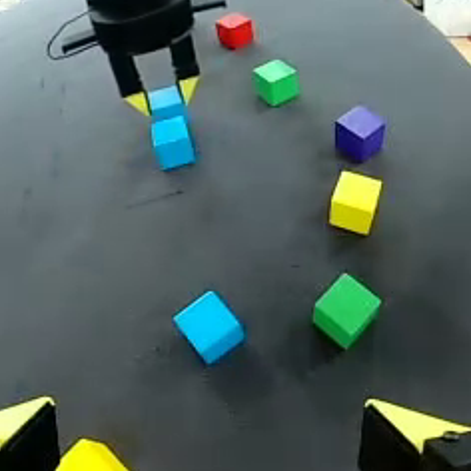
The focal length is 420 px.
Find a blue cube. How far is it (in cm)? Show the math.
Location: (212, 328)
Opposite edges: (192, 304), (228, 349)
Span in pixels = √((228 − 192)² + (349 − 304)²) = 58 px
Physical span ≈ 3.6 cm
Depth = focal length × physical span / span in pixels = 420 × 3.6 / 58 = 26.1 cm
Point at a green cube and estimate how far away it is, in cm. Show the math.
Location: (344, 312)
Opposite edges: (326, 332), (364, 288)
Span in pixels = √((364 − 326)² + (332 − 288)²) = 58 px
Physical span ≈ 3.6 cm
Depth = focal length × physical span / span in pixels = 420 × 3.6 / 58 = 26.1 cm
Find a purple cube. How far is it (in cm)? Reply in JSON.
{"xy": [358, 132], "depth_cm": 30.8}
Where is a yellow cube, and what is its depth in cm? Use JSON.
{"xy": [354, 204], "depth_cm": 27.7}
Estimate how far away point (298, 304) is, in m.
0.281
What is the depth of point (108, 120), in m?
0.421
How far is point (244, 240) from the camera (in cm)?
31.5
